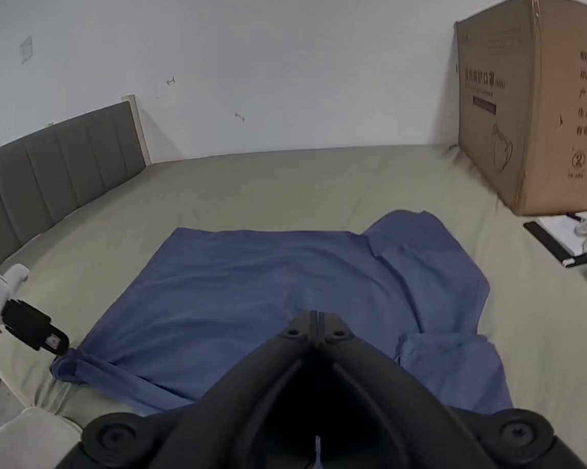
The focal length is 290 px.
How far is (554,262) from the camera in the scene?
0.385m

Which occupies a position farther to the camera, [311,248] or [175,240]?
[175,240]

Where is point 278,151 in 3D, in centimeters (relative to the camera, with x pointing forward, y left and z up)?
(121.0, 6.9, 35.4)

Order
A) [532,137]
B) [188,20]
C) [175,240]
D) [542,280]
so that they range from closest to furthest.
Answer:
1. [542,280]
2. [532,137]
3. [175,240]
4. [188,20]

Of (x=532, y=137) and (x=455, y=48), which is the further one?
(x=455, y=48)

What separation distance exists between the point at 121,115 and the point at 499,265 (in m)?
1.543

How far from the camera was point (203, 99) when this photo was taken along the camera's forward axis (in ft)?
3.877

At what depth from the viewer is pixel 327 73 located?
39.61 inches

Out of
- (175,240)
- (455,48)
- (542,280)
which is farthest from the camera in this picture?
(455,48)

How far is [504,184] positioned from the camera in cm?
59.2

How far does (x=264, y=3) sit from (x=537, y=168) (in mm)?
1101

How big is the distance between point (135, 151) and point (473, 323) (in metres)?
1.513

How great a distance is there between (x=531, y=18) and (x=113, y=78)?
1742 millimetres

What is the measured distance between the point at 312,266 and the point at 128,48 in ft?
4.690

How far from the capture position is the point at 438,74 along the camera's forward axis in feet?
2.952

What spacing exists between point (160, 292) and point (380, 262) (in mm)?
392

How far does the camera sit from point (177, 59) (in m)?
1.101

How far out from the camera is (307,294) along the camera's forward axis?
1.491 ft

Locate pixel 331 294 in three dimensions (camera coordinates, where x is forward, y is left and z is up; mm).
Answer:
(445, -58, -94)

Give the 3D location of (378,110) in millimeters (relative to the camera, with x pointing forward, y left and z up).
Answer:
(1038, -333, 484)

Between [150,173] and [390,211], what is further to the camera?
[150,173]

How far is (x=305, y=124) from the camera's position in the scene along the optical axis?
3.744ft

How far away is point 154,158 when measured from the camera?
1413 mm
